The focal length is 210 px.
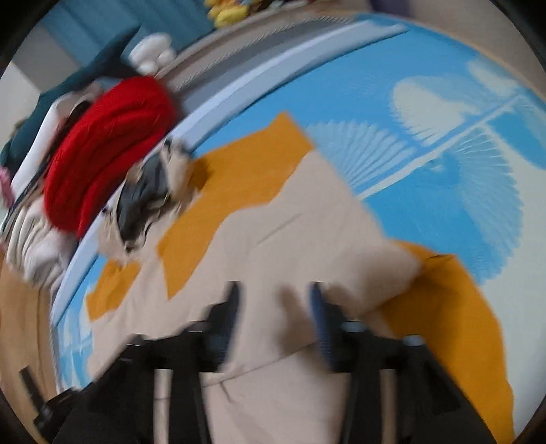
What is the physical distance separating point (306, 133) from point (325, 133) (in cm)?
2.8

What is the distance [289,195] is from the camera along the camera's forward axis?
20.9 centimetres

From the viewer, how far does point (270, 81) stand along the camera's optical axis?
380mm

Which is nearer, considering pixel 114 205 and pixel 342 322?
pixel 342 322

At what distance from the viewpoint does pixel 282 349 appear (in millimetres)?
167

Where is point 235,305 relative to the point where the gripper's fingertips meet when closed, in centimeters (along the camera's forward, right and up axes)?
(-2.8, -2.0, 0.0)

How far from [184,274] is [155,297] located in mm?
68

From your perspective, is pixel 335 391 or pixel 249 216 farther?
pixel 249 216

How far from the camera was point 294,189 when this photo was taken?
21.0cm

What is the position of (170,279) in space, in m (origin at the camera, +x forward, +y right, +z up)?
(0.229, -0.124, -0.058)

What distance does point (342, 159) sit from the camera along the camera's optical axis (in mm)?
233

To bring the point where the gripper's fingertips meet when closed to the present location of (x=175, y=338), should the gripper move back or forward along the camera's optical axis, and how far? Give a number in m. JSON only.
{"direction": "back", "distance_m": 0.059}

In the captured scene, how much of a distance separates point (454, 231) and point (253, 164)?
25.6 centimetres

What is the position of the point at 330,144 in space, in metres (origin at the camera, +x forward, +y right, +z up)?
(0.251, 0.074, 0.113)

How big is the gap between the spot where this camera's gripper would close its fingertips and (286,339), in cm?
7.1

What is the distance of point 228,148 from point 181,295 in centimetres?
22.9

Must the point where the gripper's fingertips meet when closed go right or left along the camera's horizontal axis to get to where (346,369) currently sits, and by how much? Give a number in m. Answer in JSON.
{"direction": "right", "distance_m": 0.028}

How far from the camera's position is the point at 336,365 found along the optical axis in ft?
0.220

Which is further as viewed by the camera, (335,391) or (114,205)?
(114,205)

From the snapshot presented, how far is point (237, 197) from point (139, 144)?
419 mm

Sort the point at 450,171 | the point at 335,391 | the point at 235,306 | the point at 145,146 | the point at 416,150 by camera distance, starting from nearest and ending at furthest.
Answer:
1. the point at 235,306
2. the point at 335,391
3. the point at 450,171
4. the point at 416,150
5. the point at 145,146

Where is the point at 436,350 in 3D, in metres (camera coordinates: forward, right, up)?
(0.110, 0.131, -0.095)

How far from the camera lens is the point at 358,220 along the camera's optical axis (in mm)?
174

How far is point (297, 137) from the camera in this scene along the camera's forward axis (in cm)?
23.4

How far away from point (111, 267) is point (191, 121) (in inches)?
15.11

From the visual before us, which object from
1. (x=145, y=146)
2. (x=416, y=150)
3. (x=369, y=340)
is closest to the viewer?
(x=369, y=340)

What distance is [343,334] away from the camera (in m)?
0.075
